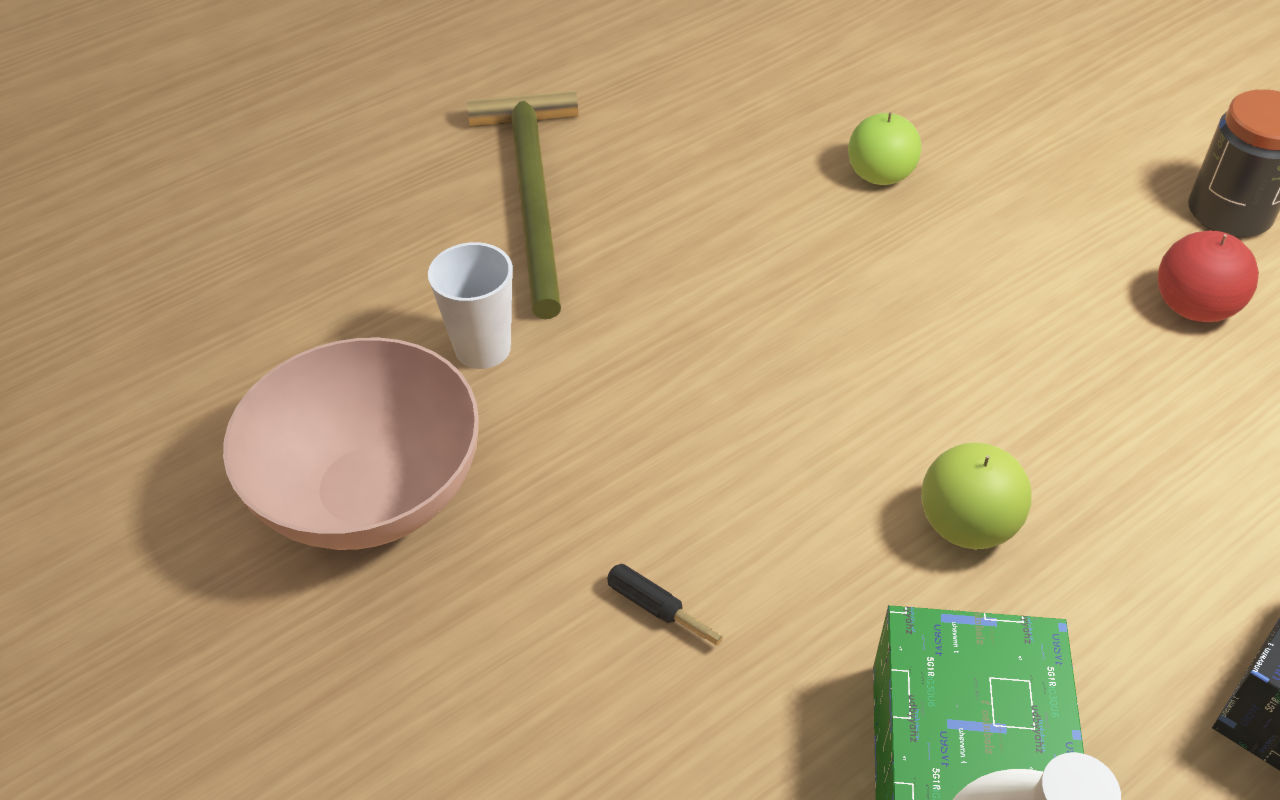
- width of the bowl at <352, 442> in scene: 7.3 inches
- the cup at <480, 316> width estimate: 2.3 inches
- the cup at <480, 316> depth value: 39.8 inches
- distance from camera to the hammer at <531, 180>: 46.8 inches
- the cup at <480, 316> span: 4.1 inches
